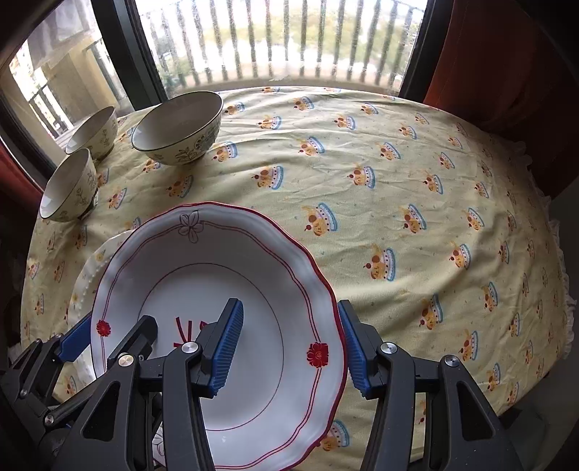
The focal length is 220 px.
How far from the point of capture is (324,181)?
26.1 centimetres

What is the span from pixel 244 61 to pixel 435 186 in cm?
203.3

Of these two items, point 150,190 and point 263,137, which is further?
point 263,137

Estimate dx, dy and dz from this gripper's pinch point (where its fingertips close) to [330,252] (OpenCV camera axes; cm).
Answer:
(4.3, -3.2, 9.7)

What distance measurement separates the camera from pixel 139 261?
0.132 m

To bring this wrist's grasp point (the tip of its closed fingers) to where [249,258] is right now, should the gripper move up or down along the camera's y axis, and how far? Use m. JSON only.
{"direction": "up", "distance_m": 0.031}

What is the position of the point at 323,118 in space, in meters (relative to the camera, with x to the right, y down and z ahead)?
(0.057, -0.207, 0.309)

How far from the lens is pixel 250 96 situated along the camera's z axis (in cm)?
33.8

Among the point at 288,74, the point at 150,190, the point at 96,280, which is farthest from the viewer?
the point at 288,74

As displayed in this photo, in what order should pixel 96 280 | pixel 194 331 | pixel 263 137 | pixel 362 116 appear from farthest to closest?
1. pixel 362 116
2. pixel 263 137
3. pixel 96 280
4. pixel 194 331

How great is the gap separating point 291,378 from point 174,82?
245.2 centimetres

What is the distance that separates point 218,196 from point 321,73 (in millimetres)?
2039

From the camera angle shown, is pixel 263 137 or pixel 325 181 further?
pixel 263 137

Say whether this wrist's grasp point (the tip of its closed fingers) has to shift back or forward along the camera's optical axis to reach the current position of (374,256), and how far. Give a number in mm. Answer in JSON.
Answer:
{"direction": "forward", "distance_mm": 96}

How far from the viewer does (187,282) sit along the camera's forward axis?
13.7 cm

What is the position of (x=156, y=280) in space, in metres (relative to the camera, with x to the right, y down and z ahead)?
(-0.093, 0.023, 0.138)

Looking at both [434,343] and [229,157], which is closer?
[434,343]

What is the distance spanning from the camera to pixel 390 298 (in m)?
0.205

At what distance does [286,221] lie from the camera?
24.0 centimetres

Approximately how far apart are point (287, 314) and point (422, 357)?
179 millimetres

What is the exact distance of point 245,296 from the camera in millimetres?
127

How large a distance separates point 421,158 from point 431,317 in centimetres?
23.9

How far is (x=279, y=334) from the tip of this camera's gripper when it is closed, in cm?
2.0

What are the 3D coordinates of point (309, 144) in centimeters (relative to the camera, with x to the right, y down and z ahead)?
(3.0, -14.5, 28.6)

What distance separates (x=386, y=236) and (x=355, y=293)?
77 mm

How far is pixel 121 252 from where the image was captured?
127mm

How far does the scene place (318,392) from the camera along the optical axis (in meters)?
0.086
